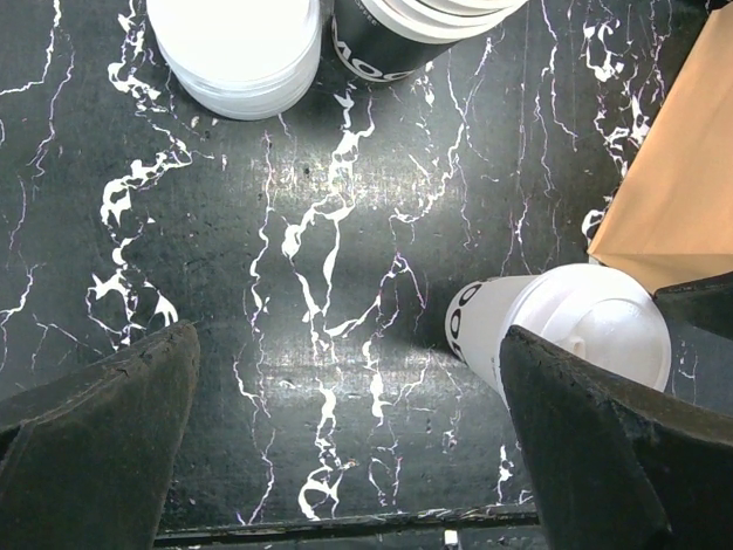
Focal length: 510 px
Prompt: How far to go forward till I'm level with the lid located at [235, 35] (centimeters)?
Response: It's 16.8 centimeters.

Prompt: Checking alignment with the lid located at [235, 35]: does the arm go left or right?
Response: I'm going with left.

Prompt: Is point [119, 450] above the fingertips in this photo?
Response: No.

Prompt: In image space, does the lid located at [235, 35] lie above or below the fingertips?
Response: The lid located at [235, 35] appears above the fingertips in the camera image.

